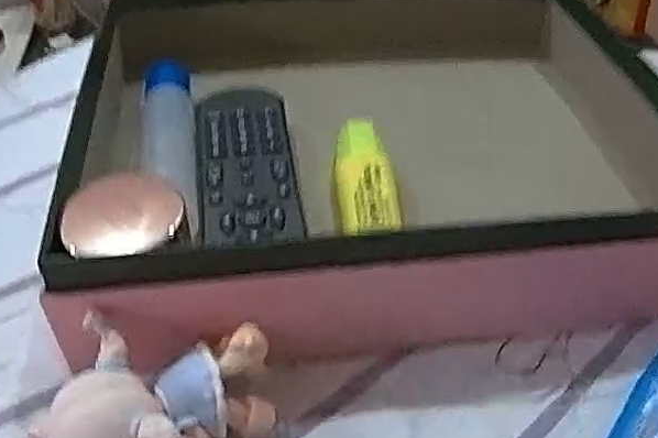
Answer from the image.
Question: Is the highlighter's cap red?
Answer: No, the highlighter's cap is bright yellow-green.

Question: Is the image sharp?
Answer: No, it's rather soft and blurry, with fine details smeared.

Question: gripper aperture needed for the round pink compact at pixel <123, 214>? Use cm.
Answer: 4.4 centimetres

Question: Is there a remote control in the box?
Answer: Yes, a dark grey one.

